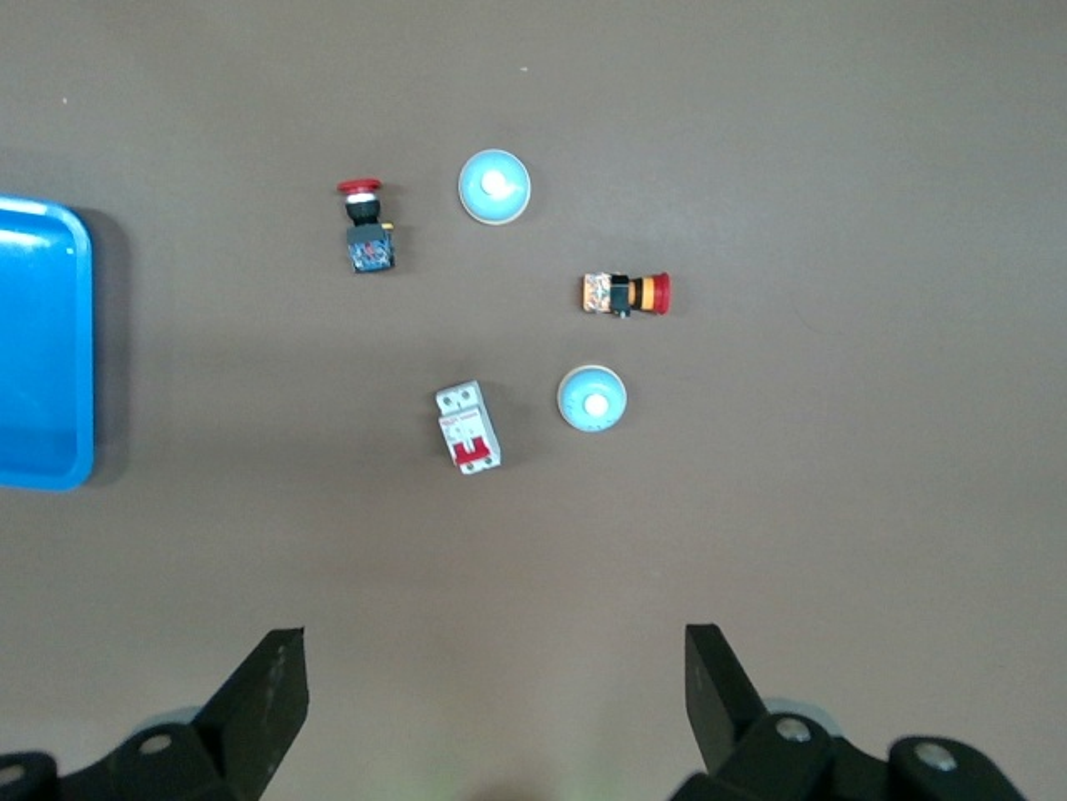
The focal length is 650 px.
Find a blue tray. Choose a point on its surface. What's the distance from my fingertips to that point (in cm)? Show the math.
Where the fingertips would meet: at (494, 638), depth: about 16.4 cm
Blue tray: at (49, 357), depth: about 60.5 cm
Ahead = object depth - fingertip depth = 60.5 - 16.4 = 44.1 cm
Right of the fingertips: about -45.1 cm
Down from the fingertips: about -10.2 cm
Distance = sqrt(ahead^2 + right^2 + down^2) = sqrt(44.1^2 + (-45.1)^2 + (-10.2)^2) = 63.9 cm
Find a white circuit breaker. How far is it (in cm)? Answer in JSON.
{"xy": [465, 429], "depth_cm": 56.0}
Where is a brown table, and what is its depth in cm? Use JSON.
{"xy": [832, 149], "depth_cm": 57.9}
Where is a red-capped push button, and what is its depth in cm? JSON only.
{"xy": [365, 231], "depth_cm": 56.2}
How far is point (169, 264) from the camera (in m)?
0.593
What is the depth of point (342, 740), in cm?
69.0
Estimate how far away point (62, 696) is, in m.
0.676
